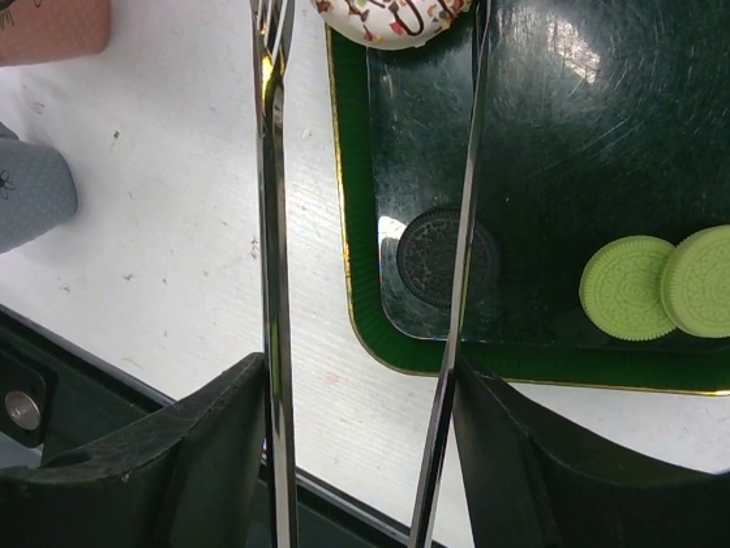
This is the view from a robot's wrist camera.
Input: After rotating the image a quarter turn to the right, would the white sprinkled donut at (381, 18) sit above or below the grey cup at (16, 191)? Answer in JSON.
Output: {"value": "below"}
Input: If arms enter from the left and right edges of the photo and the nearer arm always does the grasp, should the left arm take the grey cup at (16, 191)? Answer in JSON.
Output: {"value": "yes"}
